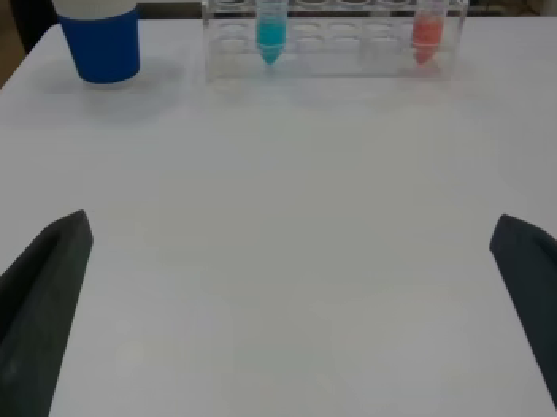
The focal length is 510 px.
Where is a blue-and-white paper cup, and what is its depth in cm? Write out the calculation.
Pixel: (89, 29)
Opposite edges: (62, 26), (137, 23)
Size in pixels = sqrt((137 - 62)^2 + (26 - 23)^2) = 75 px
Real size ≈ 6.4 cm
Distance from the camera = focal length * real size / size in pixels = 510 * 6.4 / 75 = 43.5 cm
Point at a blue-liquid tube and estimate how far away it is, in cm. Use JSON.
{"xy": [268, 30], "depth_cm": 47.2}
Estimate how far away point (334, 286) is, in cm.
30.2
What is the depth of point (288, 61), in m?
0.517
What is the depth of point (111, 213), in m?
0.349
